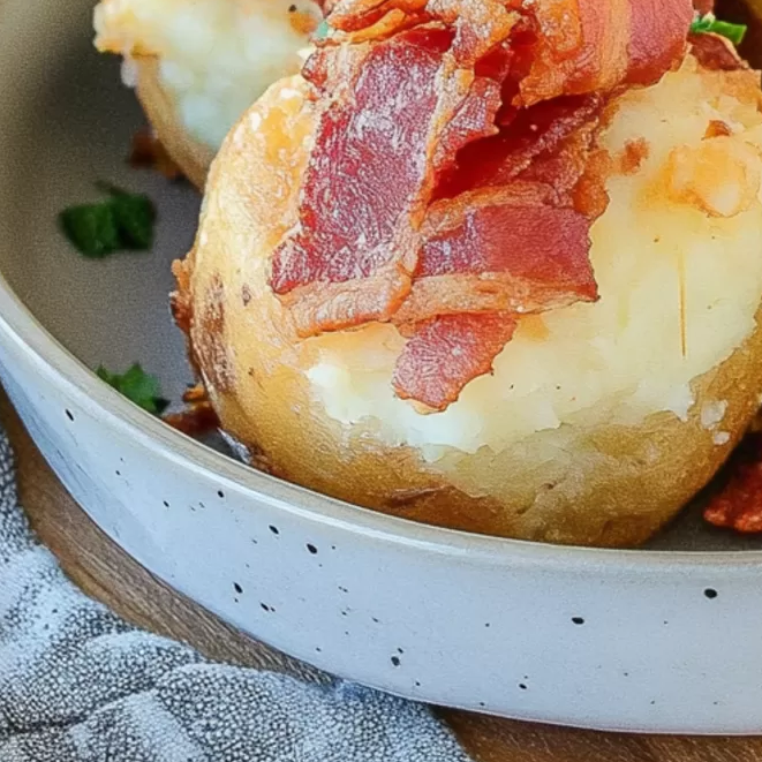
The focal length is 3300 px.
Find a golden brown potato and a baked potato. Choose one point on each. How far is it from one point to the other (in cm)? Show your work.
Golden brown potato: pixel (565, 364), depth ≈ 35.5 cm
Baked potato: pixel (505, 247), depth ≈ 35.1 cm
Offset across the image ≈ 1.4 cm
Depth offset = 35.5 - 35.1 = 0.4 cm
Total distance = √(offset across the image² + depth offset²) = √(1.4² + 0.4²) = 1.5 cm
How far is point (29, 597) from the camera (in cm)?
38.4
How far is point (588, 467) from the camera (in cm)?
36.3
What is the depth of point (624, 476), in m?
0.365
